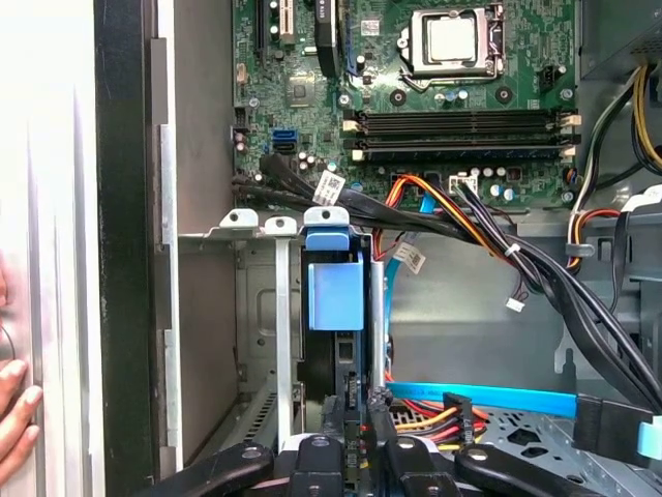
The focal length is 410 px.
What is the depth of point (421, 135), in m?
0.288
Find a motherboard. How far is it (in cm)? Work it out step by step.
Location: (449, 92)
Opposite edges: (235, 104), (575, 104)
Size in the image = 575 - 235 = 340 px
True size ≈ 24.3 cm
Depth = focal length · true size / size in the image = 410 · 24.3 / 340 = 29.3 cm
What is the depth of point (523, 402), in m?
0.162
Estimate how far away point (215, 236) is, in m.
0.172
